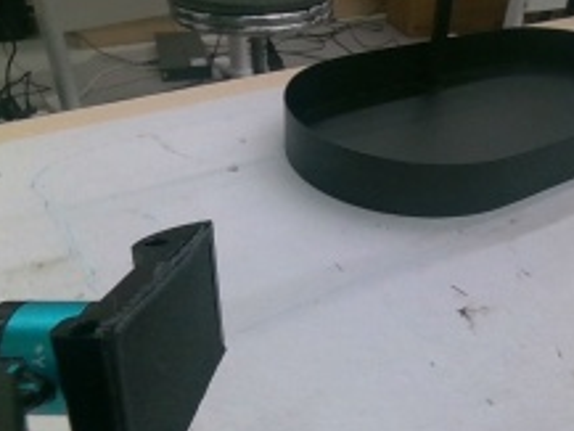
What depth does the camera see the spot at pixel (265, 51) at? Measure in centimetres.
That's 115.6 cm.
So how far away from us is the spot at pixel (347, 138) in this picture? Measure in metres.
Depth: 0.349 m.
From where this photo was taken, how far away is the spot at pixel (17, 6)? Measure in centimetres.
It's about 242.9 cm away.
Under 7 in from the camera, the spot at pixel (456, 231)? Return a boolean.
false
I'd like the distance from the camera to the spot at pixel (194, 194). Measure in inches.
11.9 in from the camera.
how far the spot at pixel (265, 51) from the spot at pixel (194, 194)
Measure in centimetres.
90.7 cm or so.
